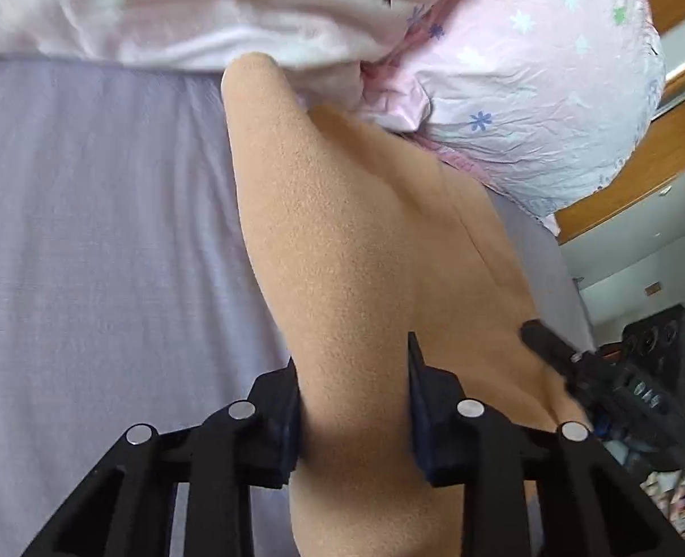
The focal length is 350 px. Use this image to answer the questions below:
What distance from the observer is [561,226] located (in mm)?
1508

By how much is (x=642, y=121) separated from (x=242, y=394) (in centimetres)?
54.4

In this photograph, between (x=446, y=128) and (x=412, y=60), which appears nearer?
(x=412, y=60)

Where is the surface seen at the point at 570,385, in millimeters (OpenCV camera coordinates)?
(143, 70, 180)

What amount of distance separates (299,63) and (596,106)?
31.0 cm

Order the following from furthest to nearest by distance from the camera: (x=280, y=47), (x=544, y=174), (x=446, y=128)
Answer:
(x=544, y=174)
(x=446, y=128)
(x=280, y=47)

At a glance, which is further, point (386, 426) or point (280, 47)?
point (280, 47)

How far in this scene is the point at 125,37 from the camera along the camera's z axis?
0.387 feet

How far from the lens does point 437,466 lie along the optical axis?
0.071m

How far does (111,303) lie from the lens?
0.343 feet

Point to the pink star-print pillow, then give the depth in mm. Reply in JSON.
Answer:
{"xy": [529, 75], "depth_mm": 230}

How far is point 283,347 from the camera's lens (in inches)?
5.76

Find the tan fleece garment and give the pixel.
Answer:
[359, 239]

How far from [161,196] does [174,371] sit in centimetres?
7.4

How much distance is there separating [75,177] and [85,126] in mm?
30

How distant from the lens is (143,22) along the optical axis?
115 millimetres

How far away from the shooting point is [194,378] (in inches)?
4.56

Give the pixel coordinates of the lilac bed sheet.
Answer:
(47,226)

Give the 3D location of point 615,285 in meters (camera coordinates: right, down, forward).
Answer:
(3.551, 0.162, 3.561)

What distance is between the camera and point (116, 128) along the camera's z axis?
128 millimetres
